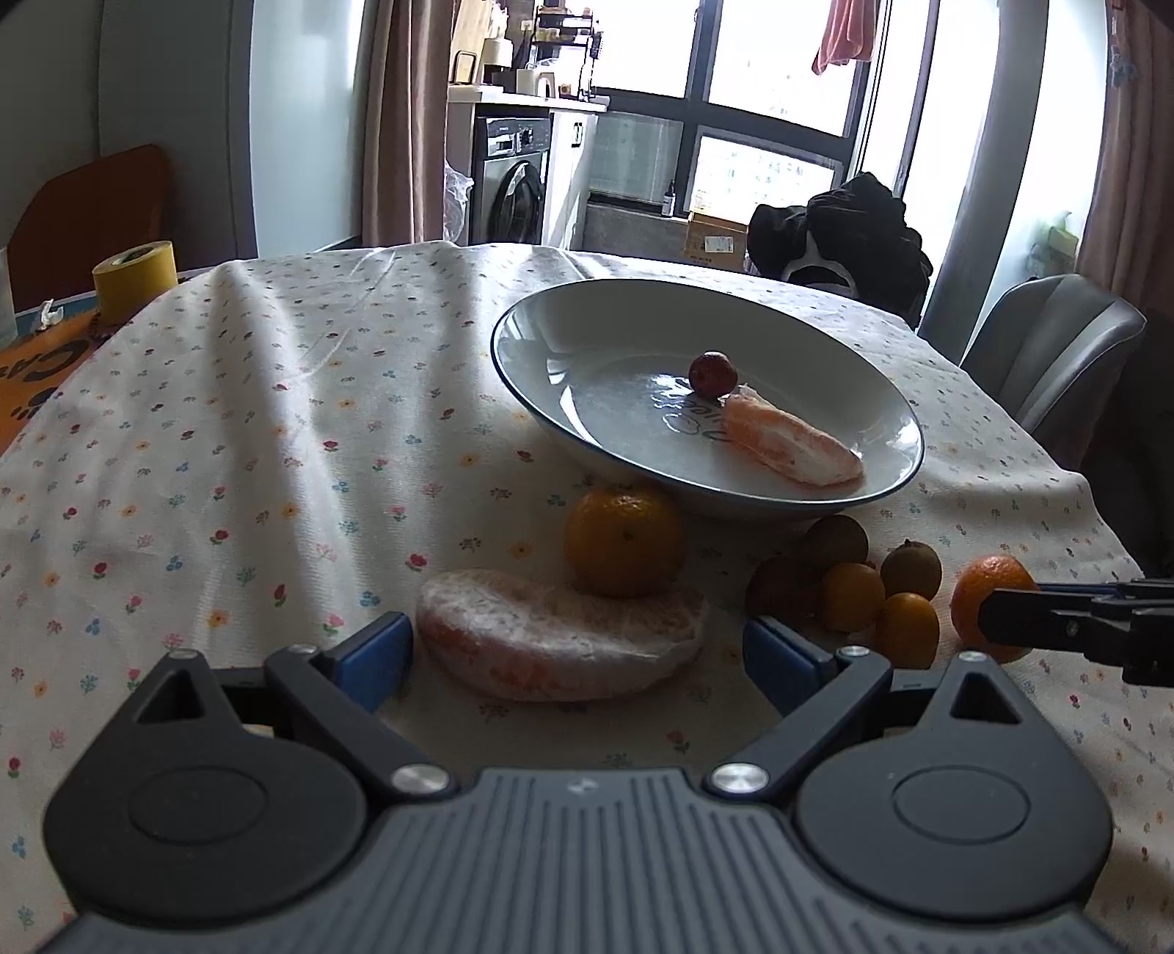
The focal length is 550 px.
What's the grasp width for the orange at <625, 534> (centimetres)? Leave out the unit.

3.7

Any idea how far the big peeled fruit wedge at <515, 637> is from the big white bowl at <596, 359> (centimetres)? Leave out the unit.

18.1

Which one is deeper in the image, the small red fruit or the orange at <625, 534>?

small red fruit

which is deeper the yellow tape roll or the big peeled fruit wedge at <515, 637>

yellow tape roll

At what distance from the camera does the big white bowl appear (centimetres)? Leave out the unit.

28.1

